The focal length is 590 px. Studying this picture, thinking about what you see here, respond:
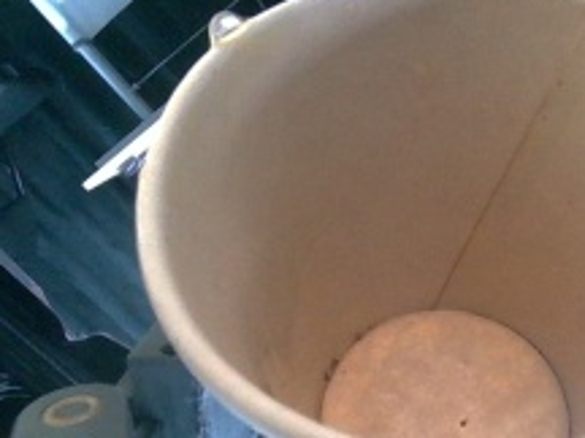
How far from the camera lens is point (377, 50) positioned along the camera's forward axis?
0.09m

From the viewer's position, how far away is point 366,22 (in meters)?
0.09

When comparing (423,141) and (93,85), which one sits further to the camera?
(93,85)

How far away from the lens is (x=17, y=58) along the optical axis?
2083 millimetres

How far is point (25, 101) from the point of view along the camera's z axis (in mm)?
1836

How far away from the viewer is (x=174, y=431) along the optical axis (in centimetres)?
7.5

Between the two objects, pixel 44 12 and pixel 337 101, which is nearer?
pixel 337 101

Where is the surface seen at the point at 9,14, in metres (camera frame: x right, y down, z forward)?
(-0.875, -0.642, 2.043)

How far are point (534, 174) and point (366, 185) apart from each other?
30 millimetres

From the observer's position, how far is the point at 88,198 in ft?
7.39

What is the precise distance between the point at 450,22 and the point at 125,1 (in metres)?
1.97

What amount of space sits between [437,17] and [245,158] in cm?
3.4

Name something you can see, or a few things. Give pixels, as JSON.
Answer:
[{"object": "tilted paper cup", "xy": [467, 255]}]

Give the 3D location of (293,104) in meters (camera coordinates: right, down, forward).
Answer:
(0.001, -0.017, 0.088)

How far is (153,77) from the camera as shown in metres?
2.06

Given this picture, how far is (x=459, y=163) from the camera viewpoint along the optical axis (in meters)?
0.11

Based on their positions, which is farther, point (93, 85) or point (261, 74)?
point (93, 85)

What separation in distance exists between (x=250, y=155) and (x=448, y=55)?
3.4 cm
